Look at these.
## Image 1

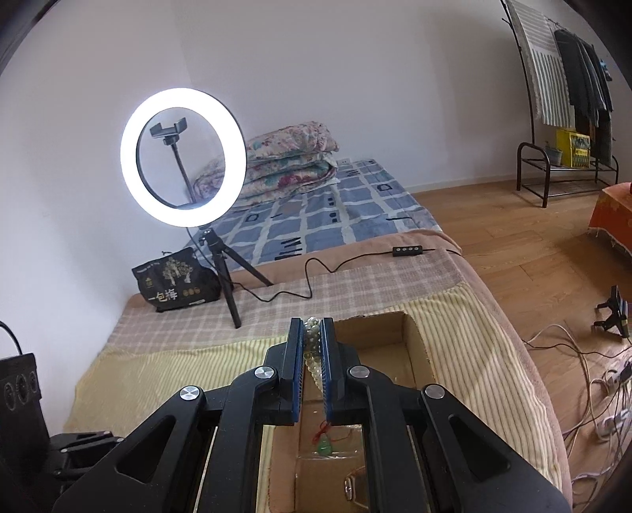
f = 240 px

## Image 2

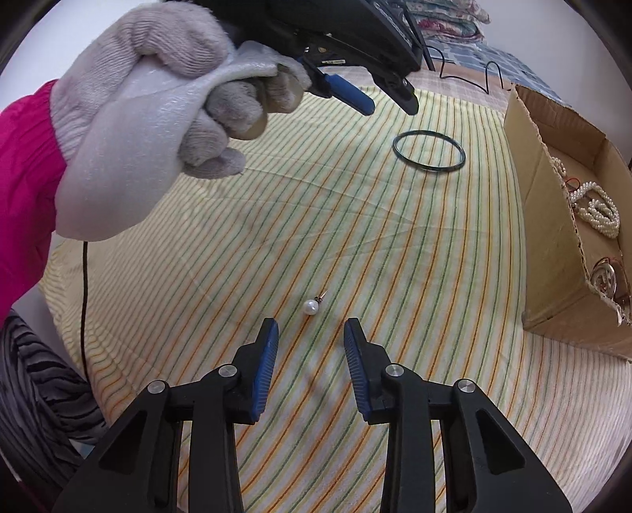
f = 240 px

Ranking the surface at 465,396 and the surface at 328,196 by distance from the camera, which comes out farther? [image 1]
The surface at 328,196, I'd say.
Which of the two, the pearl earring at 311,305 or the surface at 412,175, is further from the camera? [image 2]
The surface at 412,175, I'd say.
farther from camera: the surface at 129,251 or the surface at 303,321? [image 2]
The surface at 129,251, by depth.
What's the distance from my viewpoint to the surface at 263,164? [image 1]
Roughly 107.3 centimeters.
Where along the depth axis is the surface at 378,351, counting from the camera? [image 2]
Close to 8.4 centimeters.
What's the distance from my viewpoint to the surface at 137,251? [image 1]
It's about 74.9 centimeters away.
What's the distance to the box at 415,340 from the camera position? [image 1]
Looks like 28.0 centimeters.
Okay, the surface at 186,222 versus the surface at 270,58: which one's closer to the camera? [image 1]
The surface at 186,222 is nearer.
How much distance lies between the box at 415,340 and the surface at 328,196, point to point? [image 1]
Roughly 82.8 centimeters.
